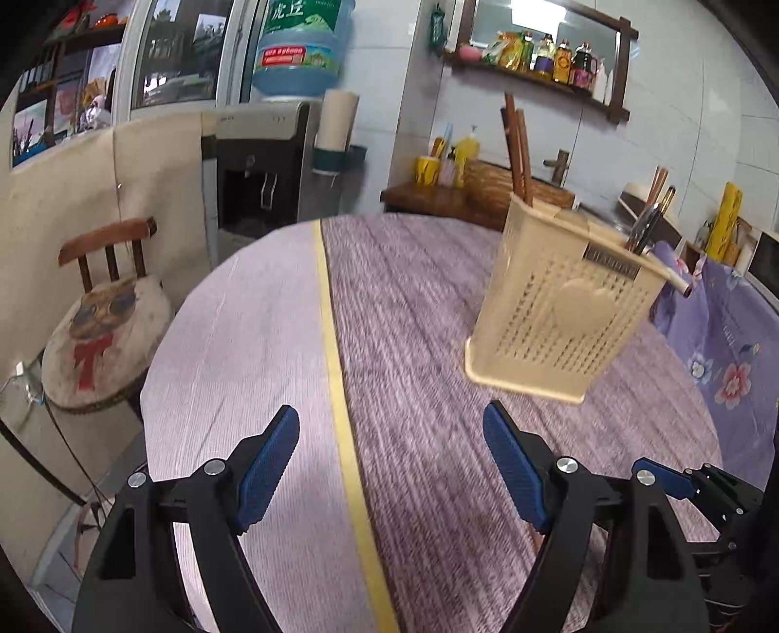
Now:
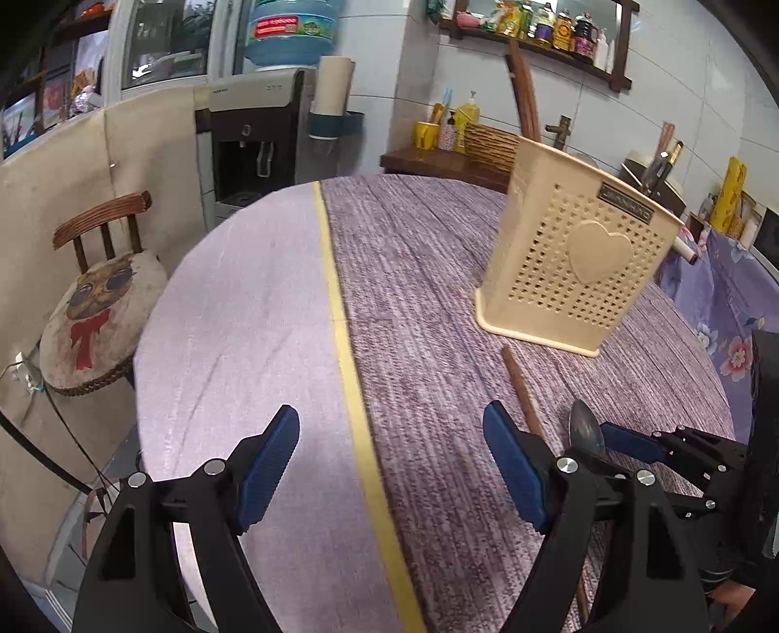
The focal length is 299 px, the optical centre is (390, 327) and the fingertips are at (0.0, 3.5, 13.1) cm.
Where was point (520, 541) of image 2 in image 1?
[495, 576]
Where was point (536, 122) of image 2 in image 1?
[529, 175]
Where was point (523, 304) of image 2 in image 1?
[509, 357]
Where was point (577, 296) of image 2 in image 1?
[561, 349]
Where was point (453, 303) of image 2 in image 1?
[443, 354]
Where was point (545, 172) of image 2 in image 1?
[532, 236]
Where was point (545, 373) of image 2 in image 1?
[528, 422]
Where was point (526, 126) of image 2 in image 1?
[518, 182]
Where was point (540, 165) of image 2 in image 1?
[527, 229]
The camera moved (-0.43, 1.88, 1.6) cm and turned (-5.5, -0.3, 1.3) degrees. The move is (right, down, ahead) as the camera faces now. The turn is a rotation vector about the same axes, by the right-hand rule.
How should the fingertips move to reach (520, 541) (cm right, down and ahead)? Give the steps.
Match in image 1: (495, 576)
Lens distortion: large, but it mostly cancels out here
Without the rotation = (495, 576) rotated by (5.5, 0.3, -1.3) degrees = (494, 529)
Parallax in x = 494 - 520 = -26 px
Pixels from centre = 494 - 390 = 104 px
Depth = (focal length * move right - pixels from centre * move ahead) / parallax = (299 * (-0.43) - 104 * 1.6) / (-26) = (-128.57 - 166.4) / (-26) = -294.97 / (-26) = 11.3 cm
Right of the camera ~ 6.7 cm
Down from the camera ~ 11.0 cm
Offset = (right, down, depth) - fingertips = (6.7, 11.0, 11.3) - (0.0, 3.5, 13.1) = (6.7, 7.5, -1.8) cm
Between the fingers? no
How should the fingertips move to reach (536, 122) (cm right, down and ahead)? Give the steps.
Match in image 1: (529, 175)
Lens distortion: too large to triangulate
Depth by eye ~ 16.5 cm
Right of the camera ~ 10.9 cm
Down from the camera ~ -15.3 cm
Offset = (right, down, depth) - fingertips = (10.9, -15.3, 16.5) - (0.0, 3.5, 13.1) = (10.9, -18.8, 3.4) cm
Between the fingers? no
